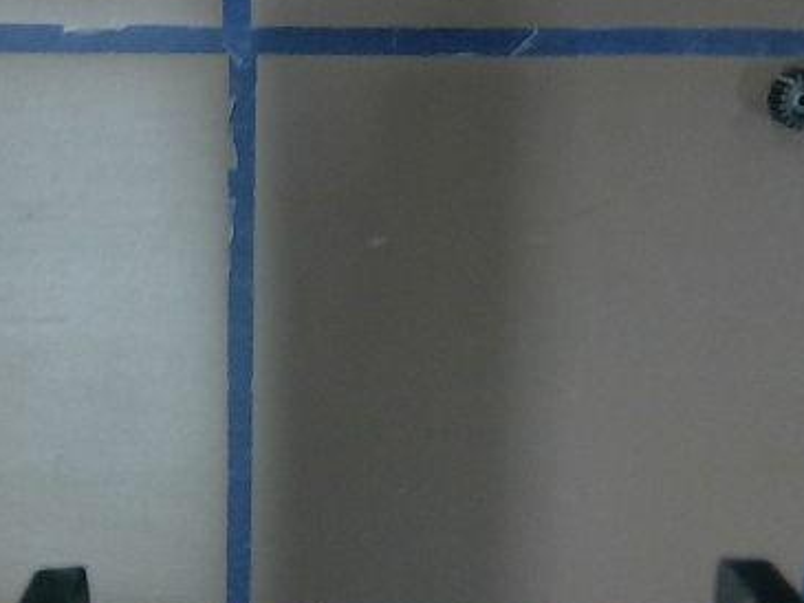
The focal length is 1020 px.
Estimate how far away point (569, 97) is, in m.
0.377
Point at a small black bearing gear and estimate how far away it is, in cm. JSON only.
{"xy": [802, 93], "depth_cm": 37.6}
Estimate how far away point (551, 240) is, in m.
0.391
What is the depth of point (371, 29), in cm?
36.9
